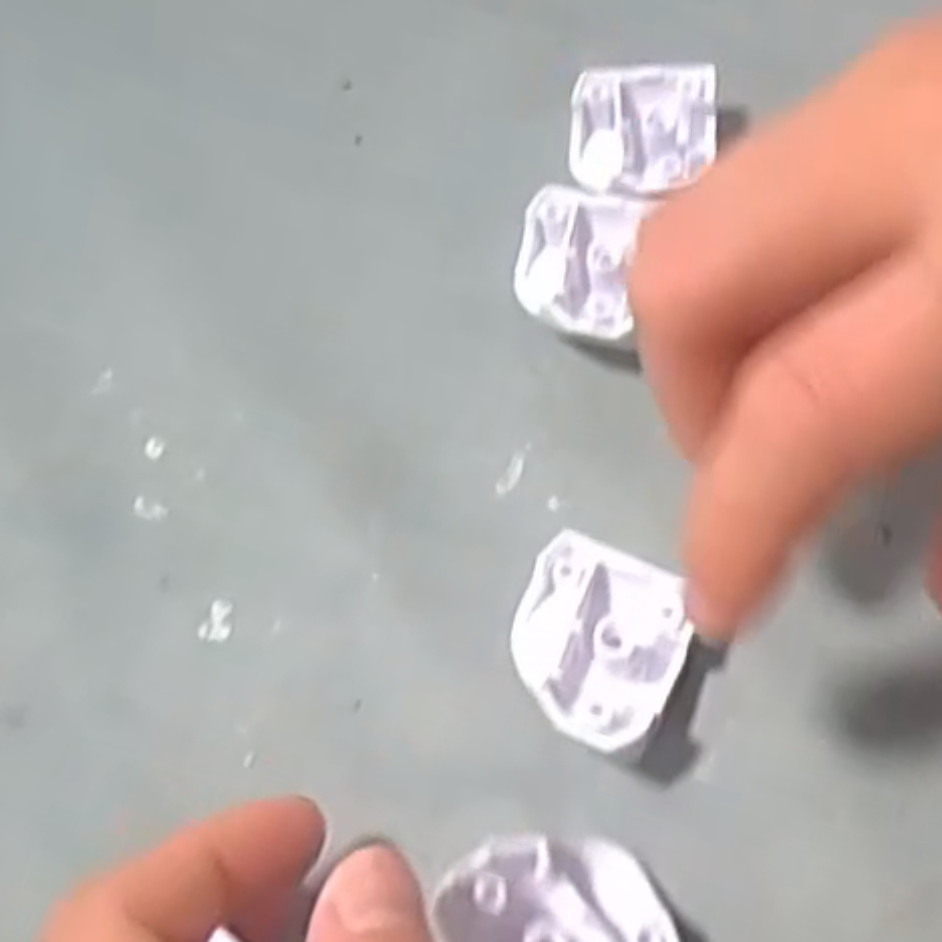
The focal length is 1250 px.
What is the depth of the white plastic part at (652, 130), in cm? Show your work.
Edge pixels: (569, 130), (717, 130)
Real size ≈ 3.2 cm
Apparent size = 717 - 569 = 148 px
Depth = focal length × real size / apparent size = 1250 × 3.2 / 148 = 27.0 cm
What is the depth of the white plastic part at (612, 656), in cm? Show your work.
Edge pixels: (634, 557), (559, 732)
Real size ≈ 3.4 cm
Apparent size = √((634 - 559)² + (732 - 557)²) = 190 px
Depth = focal length × real size / apparent size = 1250 × 3.4 / 190 = 22.4 cm
